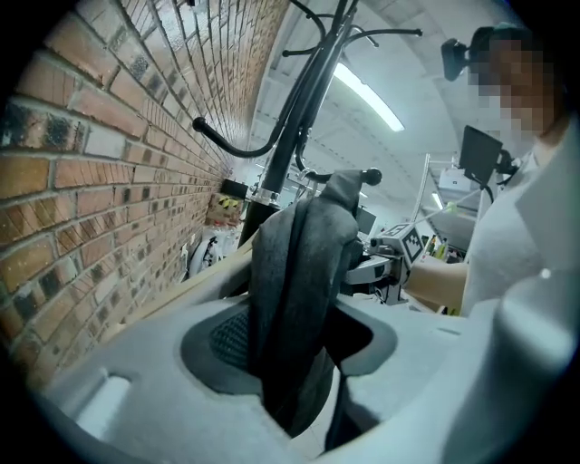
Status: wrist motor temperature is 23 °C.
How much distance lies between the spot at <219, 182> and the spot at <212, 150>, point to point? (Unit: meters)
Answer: Close to 0.87 meters.
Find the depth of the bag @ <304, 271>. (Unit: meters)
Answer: That's 0.09 meters.
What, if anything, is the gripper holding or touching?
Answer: The gripper appears to be touching a dark, soft, fabric-like item positioned between its jaws.
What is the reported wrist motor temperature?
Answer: The reported wrist motor temperature is 23 °C.
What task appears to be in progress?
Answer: A dark, fabric-like item appears to be being hung on, or taken from, a stand with curved hooks.
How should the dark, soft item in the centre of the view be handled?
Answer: Grip a fold gently, avoiding snags.
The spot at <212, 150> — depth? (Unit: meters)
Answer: I'd say 0.91 meters.
